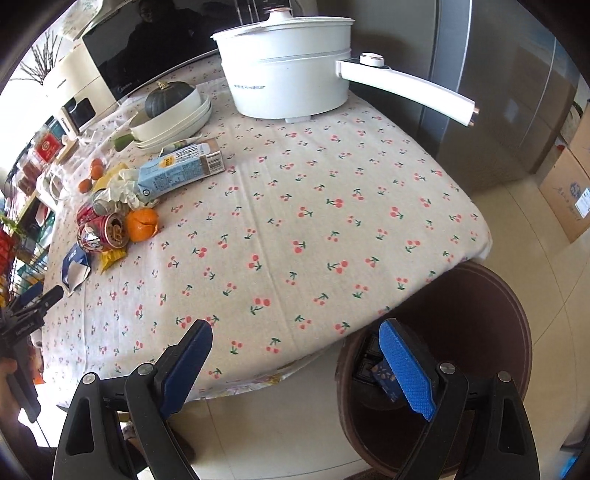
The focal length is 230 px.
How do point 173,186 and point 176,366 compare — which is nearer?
point 176,366

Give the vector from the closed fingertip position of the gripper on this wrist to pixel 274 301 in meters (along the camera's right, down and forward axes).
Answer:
(-0.020, 0.000, 0.063)

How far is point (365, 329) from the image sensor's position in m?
0.199

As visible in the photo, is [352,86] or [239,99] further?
[352,86]

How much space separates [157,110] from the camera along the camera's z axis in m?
0.282

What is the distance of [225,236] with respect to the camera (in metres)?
0.231

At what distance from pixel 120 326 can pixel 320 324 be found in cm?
23.9

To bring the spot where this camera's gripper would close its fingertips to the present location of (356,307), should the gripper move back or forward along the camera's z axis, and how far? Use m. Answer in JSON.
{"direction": "forward", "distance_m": 0.053}

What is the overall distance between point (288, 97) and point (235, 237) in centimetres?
23.0

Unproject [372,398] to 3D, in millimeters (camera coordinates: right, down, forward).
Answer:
(154, 280, 379)

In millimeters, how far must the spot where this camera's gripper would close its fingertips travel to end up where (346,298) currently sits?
71

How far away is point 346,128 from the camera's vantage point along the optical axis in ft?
0.986

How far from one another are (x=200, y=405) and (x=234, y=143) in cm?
56.4

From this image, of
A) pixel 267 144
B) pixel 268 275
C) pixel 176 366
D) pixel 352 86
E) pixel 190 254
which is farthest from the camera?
pixel 352 86

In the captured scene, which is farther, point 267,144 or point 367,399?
point 367,399

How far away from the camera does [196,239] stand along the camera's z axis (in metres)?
0.235

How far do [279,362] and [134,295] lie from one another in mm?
193

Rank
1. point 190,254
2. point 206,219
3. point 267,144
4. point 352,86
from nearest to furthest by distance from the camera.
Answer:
point 190,254
point 206,219
point 267,144
point 352,86

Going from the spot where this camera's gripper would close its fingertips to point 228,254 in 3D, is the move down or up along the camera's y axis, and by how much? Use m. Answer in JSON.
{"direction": "up", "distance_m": 0.042}

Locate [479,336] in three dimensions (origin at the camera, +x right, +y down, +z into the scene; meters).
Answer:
(0.277, 0.117, 0.247)

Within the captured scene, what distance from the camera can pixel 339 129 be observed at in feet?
0.989

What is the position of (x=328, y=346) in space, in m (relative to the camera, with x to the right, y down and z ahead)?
(0.027, 0.073, 0.183)

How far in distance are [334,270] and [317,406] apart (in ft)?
1.217

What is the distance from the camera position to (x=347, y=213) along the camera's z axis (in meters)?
0.227

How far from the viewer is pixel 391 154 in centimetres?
26.5

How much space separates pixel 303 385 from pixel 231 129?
519mm

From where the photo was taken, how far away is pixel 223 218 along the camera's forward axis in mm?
244
